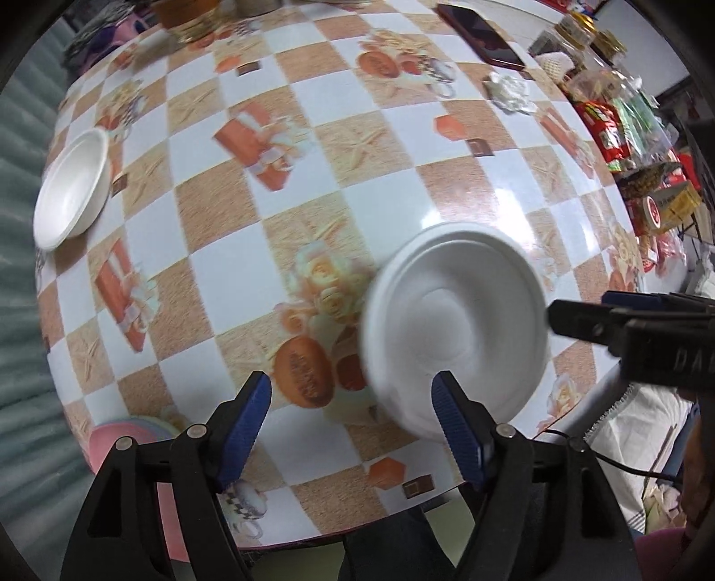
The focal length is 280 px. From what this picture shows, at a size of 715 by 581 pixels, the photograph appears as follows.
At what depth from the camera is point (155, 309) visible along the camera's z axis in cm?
18.1

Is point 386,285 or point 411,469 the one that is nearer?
point 386,285

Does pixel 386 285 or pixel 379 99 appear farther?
pixel 379 99

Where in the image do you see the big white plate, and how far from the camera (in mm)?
[454, 333], 189 mm

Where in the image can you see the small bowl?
(72, 195)

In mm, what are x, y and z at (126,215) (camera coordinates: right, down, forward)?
(-208, -81, 182)

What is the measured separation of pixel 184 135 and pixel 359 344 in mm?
247

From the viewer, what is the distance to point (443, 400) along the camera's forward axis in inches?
3.87

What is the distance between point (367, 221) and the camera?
196 millimetres

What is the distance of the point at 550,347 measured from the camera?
20.4 cm

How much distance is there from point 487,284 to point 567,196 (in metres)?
0.172

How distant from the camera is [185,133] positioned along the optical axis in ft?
0.619

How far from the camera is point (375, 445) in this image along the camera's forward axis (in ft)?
0.617

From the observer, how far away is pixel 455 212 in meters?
0.201

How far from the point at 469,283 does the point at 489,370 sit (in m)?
0.065

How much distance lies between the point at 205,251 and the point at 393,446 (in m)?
0.205

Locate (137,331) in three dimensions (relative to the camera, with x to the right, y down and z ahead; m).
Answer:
(-0.180, 0.023, 0.179)

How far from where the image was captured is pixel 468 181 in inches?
8.02
